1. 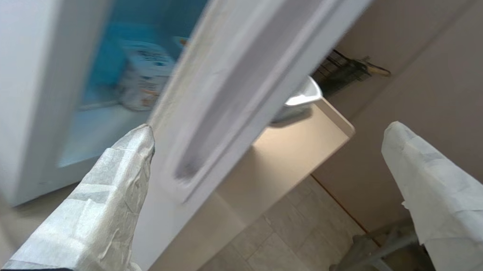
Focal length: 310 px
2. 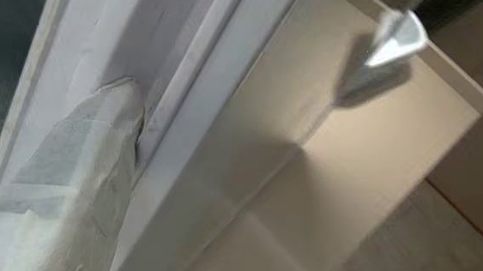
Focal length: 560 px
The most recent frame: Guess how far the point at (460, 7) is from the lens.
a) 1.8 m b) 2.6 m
a
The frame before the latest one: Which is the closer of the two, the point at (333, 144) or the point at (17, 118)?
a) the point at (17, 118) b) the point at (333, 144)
a
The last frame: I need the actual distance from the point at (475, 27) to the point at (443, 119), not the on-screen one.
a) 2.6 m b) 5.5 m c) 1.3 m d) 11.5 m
c
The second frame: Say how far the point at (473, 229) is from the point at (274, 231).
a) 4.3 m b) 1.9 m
b
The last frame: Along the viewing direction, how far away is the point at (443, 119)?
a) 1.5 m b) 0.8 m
b
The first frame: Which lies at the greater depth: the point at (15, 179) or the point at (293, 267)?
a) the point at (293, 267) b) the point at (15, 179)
a
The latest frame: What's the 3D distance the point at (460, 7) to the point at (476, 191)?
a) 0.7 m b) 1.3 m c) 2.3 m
a
